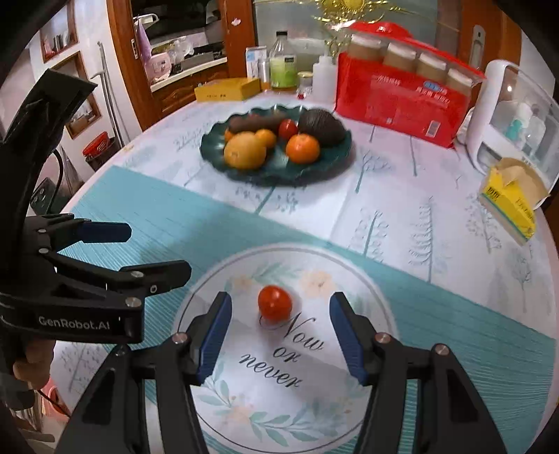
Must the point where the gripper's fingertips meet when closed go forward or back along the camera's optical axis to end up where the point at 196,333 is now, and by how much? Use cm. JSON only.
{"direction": "back", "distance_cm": 4.9}

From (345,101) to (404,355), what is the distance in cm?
45.6

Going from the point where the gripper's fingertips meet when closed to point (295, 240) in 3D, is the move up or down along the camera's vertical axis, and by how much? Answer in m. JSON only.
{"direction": "up", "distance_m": 0.036}

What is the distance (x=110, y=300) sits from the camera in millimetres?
69

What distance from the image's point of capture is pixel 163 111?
3.459 ft

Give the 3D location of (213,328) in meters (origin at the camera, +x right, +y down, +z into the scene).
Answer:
(-0.030, 0.039, 0.087)

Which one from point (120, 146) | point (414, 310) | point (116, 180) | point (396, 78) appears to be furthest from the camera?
point (120, 146)

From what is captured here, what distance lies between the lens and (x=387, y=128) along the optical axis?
371mm

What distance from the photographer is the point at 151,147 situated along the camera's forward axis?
375 millimetres

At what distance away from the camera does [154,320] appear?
17.4 centimetres

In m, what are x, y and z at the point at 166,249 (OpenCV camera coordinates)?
(-0.130, 0.011, 0.221)

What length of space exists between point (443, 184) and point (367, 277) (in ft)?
0.776

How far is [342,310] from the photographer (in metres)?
0.099

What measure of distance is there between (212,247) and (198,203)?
7.5cm

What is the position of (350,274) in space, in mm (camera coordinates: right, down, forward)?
(68, 33, 195)

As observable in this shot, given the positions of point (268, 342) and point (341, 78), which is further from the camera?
point (341, 78)

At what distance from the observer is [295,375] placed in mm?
147

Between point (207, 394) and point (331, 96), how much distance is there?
607 mm

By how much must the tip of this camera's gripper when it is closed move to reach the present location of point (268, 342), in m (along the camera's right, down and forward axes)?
(-0.011, 0.049, 0.034)

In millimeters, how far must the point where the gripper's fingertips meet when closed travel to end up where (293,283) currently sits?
66

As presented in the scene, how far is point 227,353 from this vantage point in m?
0.158

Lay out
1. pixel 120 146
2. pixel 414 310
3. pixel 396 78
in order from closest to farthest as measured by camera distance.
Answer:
pixel 414 310, pixel 396 78, pixel 120 146

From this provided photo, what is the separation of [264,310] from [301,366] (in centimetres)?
5.7

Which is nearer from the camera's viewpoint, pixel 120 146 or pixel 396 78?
pixel 396 78

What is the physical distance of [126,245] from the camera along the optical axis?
22.7cm

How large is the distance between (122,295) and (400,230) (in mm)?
261

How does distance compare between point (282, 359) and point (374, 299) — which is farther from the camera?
point (374, 299)
